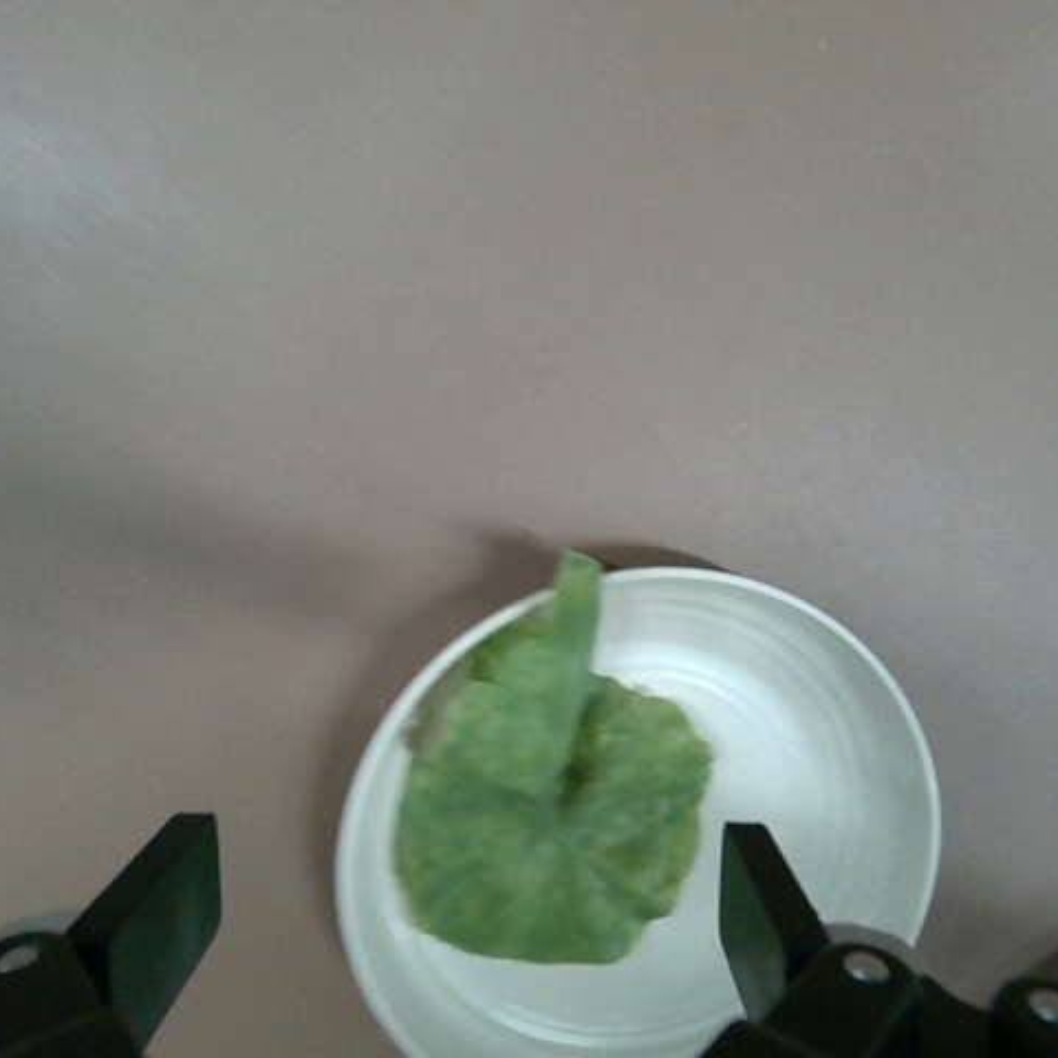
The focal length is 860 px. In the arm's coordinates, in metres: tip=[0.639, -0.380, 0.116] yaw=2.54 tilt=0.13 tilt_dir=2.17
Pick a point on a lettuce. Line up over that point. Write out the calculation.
Lettuce: pixel (558, 781)
Going straight down, the gripper lands at: (453, 710)
Offset right in the picture ≈ 0.034 m
Offset up in the picture ≈ -0.031 m
Picture right, in the arm's axes = (cos(yaw), sin(yaw)) = (cos(2.54), sin(2.54)) = (-0.824, 0.566)
Picture up, in the arm's axes = (-sin(yaw), cos(yaw)) = (-0.566, -0.824)
Move = offset right × picture right + offset up × picture up = 0.034 × (-0.824, 0.566) + (-0.031) × (-0.566, -0.824) = (-0.010, 0.045) m
Goal = tip + move = (0.639, -0.380) + (-0.010, 0.045) = (0.629, -0.335) m
Length of the move = √((-0.010)² + 0.045²) = 0.046 m
Lined up before moving (within 0.02 m)? 0.046 ≥ 0.02, so no
